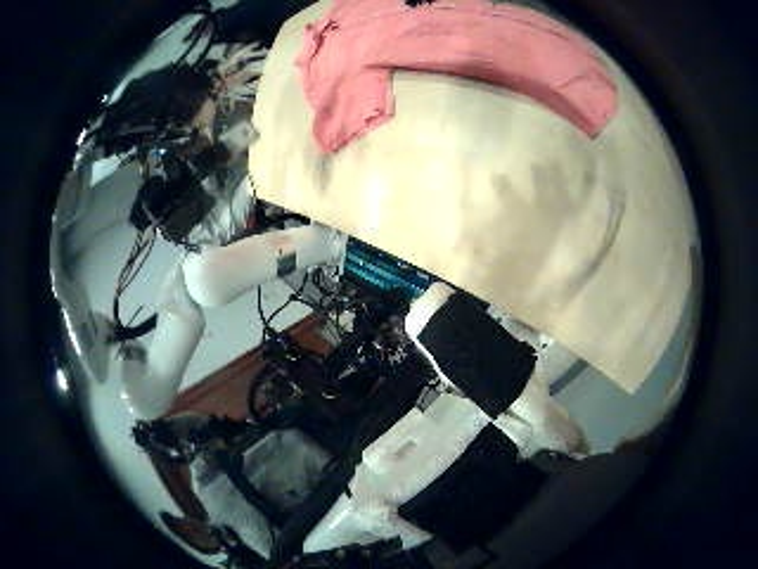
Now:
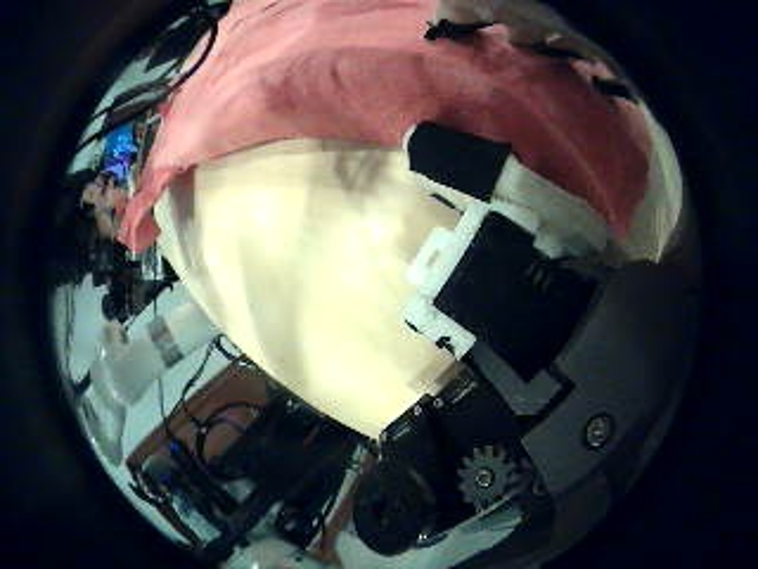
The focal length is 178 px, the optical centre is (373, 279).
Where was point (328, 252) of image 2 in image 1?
[506, 151]
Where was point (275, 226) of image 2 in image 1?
[477, 139]
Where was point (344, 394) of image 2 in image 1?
[495, 245]
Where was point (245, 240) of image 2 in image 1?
[448, 145]
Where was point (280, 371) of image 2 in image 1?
[435, 246]
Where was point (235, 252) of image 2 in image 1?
[433, 153]
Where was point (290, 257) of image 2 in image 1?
[484, 152]
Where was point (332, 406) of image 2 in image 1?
[477, 268]
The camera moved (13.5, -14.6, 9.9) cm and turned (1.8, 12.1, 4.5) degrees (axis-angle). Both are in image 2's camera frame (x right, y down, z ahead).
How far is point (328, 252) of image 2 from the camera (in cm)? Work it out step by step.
Same point in image 1: (506, 151)
Lens distortion: too large to triangulate
Depth by eye ~ 8.5 cm
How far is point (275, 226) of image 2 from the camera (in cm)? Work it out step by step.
Same point in image 1: (477, 139)
Lens distortion: too large to triangulate
Depth by eye ~ 9.3 cm
